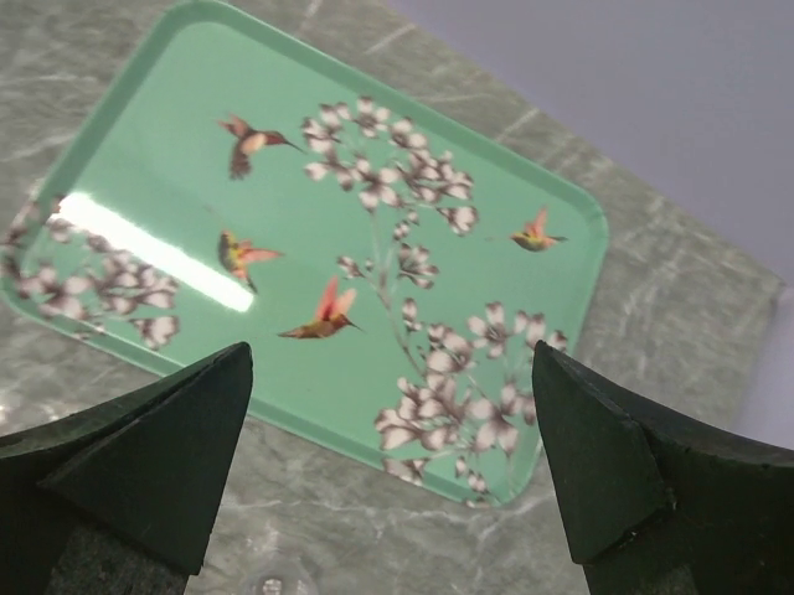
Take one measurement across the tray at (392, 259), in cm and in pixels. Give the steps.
Actual span ≈ 29.2 cm
Edge pixels: (254, 388), (387, 87)
Apparent span = √((387 - 254)² + (388 - 87)²) = 329 px
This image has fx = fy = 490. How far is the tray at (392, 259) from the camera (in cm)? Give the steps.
Distance from the camera = focal length · actual span / apparent span = 490 · 29.2 / 329 = 43.5 cm
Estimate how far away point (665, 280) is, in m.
0.491
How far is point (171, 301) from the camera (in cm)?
38.4
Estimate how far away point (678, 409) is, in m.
0.468
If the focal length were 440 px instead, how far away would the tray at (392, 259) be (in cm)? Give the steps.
Distance from the camera = focal length · actual span / apparent span = 440 · 29.2 / 329 = 39.1 cm
